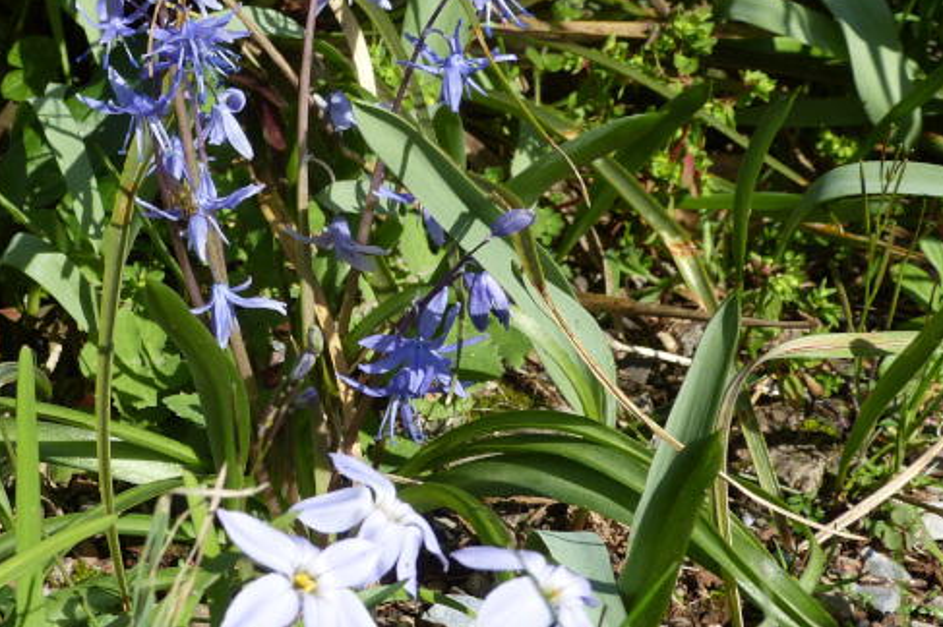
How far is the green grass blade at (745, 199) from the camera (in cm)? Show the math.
Edge pixels: (794, 93), (739, 284)
Physical size ≈ 6.9 cm
Size in pixels = √((794 − 739)² + (284 − 93)²) = 199 px
Focal length ≈ 2330 px
Depth = focal length × physical size ÷ size in pixels = 2330 × 6.9 ÷ 199 = 80.8 cm
